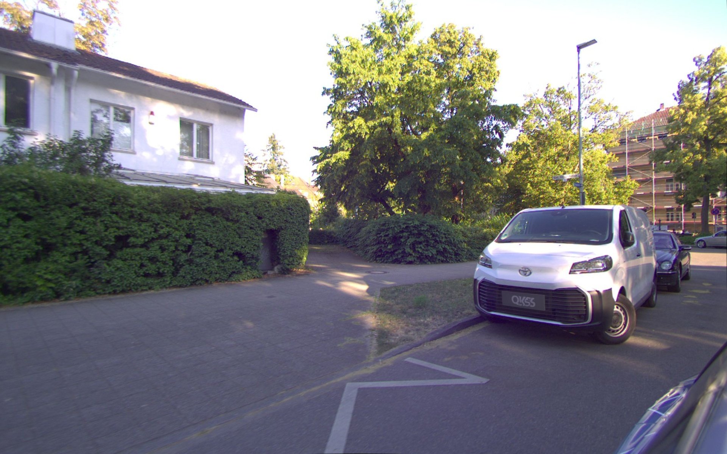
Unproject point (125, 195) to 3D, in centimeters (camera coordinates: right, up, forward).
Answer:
(-490, 55, 791)

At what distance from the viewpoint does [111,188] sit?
310 inches

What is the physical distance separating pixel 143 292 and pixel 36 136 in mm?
6305

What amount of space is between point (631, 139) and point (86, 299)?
67874 millimetres

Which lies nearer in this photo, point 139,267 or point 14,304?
point 14,304

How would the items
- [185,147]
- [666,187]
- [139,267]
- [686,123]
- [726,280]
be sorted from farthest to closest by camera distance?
[666,187] > [686,123] > [185,147] > [726,280] > [139,267]

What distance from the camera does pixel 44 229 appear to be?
7010 millimetres

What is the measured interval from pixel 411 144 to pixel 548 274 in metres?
11.9

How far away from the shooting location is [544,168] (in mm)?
23887

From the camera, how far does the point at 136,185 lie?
366 inches

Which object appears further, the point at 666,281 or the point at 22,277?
the point at 666,281

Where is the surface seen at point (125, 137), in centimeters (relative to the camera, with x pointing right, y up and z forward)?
(-816, 285, 1313)

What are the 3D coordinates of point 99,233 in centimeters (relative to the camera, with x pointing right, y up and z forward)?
(-524, -22, 759)

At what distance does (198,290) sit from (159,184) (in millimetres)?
3182

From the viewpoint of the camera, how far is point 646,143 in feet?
179

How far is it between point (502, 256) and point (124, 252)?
24.6ft

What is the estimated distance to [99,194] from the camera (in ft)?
25.1

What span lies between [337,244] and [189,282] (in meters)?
22.2

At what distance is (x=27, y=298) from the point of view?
22.6 ft

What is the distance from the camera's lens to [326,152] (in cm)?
2640

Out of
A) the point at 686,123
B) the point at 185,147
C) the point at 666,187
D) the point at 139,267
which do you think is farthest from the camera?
the point at 666,187

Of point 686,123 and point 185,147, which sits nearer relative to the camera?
point 185,147

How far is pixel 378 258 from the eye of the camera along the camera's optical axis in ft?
54.0
